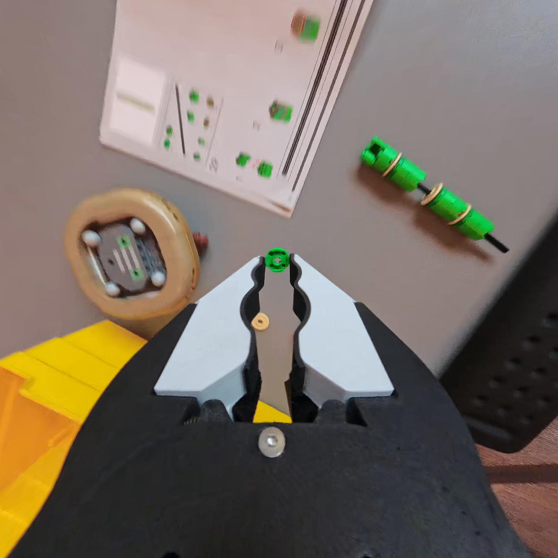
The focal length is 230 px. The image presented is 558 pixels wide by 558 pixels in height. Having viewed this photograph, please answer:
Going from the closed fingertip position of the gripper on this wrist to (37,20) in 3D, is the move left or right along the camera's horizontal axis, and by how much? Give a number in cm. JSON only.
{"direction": "left", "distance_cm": 18.8}

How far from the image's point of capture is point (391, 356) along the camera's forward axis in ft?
0.24

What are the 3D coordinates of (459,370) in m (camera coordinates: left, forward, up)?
(-0.163, 0.211, -0.083)

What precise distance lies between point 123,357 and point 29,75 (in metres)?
0.25

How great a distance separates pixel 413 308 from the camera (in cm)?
21.3

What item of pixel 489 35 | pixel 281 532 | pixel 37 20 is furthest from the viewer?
pixel 37 20

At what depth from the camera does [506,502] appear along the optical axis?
3.950ft

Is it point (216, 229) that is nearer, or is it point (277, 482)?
point (277, 482)

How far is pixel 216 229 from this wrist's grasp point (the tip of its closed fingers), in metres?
0.09

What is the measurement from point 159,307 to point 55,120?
18.9 cm

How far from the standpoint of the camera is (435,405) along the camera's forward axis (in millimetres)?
60

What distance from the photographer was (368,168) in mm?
187

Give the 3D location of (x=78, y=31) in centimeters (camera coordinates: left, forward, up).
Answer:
(15.6, 18.2, 19.2)

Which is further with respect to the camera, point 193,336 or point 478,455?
point 193,336

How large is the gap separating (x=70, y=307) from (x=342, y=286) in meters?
0.28

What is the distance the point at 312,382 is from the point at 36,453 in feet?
1.22

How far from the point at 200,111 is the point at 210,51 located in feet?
0.13

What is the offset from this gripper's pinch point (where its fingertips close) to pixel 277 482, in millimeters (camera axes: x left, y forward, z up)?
(0, -108, -53)

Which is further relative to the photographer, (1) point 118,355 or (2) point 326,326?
(1) point 118,355

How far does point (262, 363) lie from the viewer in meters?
0.24

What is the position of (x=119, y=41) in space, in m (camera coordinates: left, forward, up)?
(0.122, 0.179, 0.182)

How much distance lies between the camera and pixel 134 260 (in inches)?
6.68

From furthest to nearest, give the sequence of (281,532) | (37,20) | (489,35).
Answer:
1. (37,20)
2. (489,35)
3. (281,532)

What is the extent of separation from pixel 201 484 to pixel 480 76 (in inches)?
10.51

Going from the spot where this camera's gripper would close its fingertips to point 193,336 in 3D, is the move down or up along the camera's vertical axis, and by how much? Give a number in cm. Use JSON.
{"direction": "down", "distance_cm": 3.4}

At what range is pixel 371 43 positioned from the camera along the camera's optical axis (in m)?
0.17

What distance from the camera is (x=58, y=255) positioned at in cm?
23.5
